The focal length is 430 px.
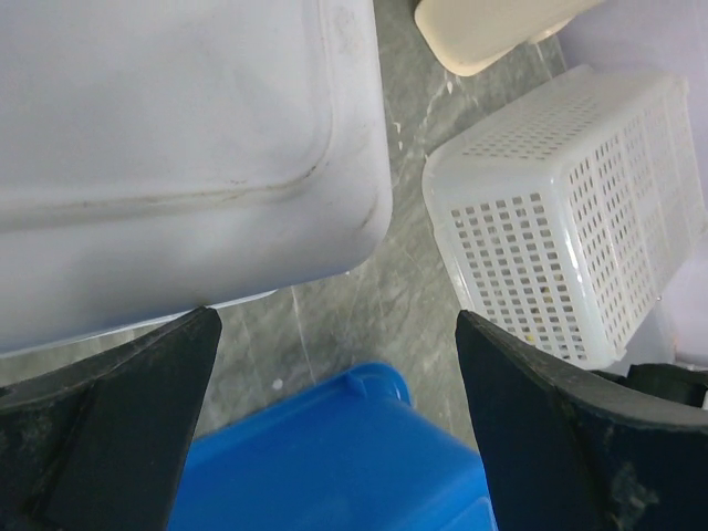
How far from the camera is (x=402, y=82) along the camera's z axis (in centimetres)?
36.3

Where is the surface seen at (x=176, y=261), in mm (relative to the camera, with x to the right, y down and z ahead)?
(-52, -2, 127)

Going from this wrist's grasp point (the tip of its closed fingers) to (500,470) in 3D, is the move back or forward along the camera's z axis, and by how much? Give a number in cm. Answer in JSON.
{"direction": "back", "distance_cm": 4.1}

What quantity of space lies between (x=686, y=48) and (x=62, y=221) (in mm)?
608

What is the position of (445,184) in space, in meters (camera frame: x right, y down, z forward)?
(0.079, -0.072, 0.372)

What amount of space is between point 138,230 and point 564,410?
0.11 metres

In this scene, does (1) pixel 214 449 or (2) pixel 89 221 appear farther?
(1) pixel 214 449

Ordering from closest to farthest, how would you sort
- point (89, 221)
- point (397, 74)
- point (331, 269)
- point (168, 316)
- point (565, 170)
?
1. point (89, 221)
2. point (168, 316)
3. point (331, 269)
4. point (565, 170)
5. point (397, 74)

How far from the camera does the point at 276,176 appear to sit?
14.1cm

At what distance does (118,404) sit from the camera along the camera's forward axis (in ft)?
0.28

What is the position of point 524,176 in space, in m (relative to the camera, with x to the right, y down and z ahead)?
(0.133, -0.071, 0.332)

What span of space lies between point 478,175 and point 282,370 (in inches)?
8.60

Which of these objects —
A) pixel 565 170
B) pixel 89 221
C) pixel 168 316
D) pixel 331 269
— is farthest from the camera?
pixel 565 170

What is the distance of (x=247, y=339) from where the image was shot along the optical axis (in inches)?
11.49

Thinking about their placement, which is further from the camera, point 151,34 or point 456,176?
point 456,176

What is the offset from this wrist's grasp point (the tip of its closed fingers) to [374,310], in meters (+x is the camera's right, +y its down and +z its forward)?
(0.016, 0.015, 0.204)

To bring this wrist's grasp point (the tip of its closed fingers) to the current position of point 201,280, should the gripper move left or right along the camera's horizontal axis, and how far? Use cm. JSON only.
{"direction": "left", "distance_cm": 4.7}

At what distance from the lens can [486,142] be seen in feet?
1.26

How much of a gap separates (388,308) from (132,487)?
0.924 ft

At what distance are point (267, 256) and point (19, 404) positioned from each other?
8.3 cm

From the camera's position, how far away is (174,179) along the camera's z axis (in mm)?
125

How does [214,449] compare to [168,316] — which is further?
[214,449]

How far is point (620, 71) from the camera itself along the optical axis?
0.49 meters

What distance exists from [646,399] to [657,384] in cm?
40.8

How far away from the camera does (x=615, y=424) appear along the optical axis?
63 mm

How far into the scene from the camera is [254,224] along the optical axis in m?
0.14

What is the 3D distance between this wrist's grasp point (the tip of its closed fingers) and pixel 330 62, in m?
0.09
